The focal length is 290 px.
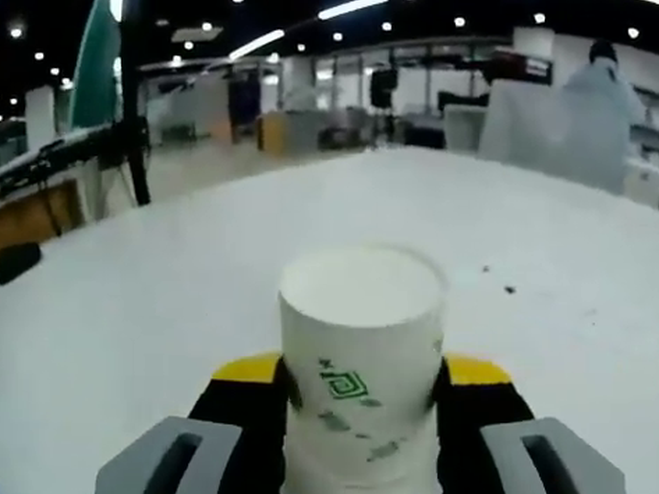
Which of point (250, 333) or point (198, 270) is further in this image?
point (198, 270)

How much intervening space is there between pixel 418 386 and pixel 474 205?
37.6 cm

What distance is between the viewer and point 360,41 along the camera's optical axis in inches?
182.11

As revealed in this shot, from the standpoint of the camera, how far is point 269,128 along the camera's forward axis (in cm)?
483.8

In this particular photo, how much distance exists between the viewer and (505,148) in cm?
68.3

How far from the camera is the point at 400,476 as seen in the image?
3.62 inches

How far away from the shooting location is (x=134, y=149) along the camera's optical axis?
0.494 m

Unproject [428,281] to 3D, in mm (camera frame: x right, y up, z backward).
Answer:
(30, -11, -87)

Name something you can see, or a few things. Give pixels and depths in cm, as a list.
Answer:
- upright paper cup (361, 369): 7.4 cm

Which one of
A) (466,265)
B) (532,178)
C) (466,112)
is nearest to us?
(466,265)

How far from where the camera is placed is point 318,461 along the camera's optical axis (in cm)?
9.6

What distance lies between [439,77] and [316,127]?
246.5 centimetres

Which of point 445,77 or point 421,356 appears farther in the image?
point 445,77

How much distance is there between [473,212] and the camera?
366 mm

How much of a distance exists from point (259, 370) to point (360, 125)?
584.3cm

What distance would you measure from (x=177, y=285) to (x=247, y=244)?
0.093 meters

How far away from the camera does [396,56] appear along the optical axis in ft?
15.160

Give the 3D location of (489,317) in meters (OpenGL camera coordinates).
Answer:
(0.112, -0.053, -0.183)
